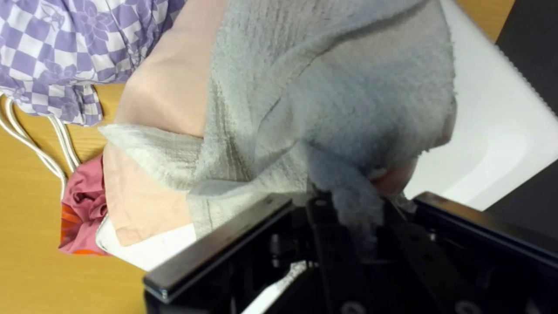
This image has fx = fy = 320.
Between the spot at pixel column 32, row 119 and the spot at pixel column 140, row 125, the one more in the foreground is the spot at pixel column 140, row 125.
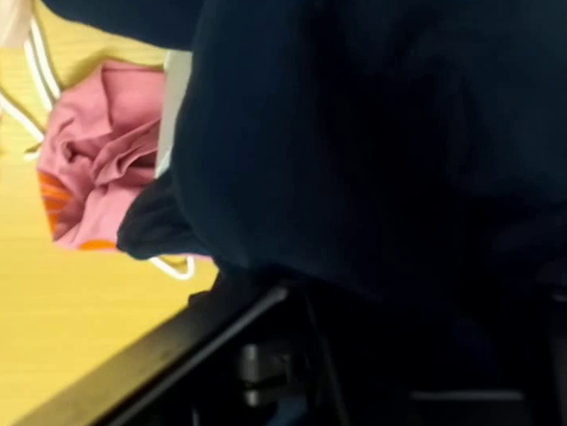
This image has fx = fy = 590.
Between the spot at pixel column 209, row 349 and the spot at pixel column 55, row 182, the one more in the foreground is the spot at pixel column 209, row 349.
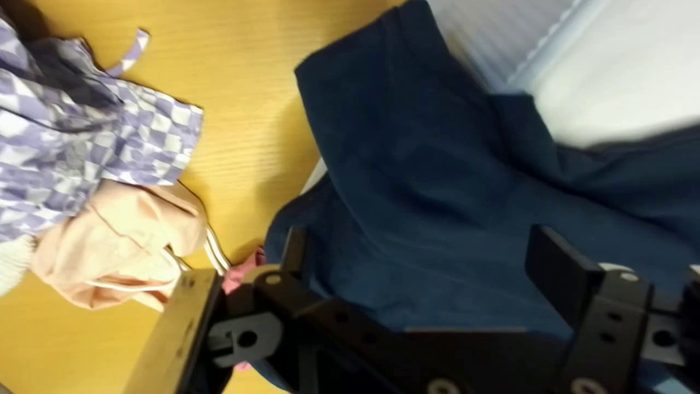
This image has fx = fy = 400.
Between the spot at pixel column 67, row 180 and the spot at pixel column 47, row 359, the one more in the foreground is the spot at pixel column 67, row 180.
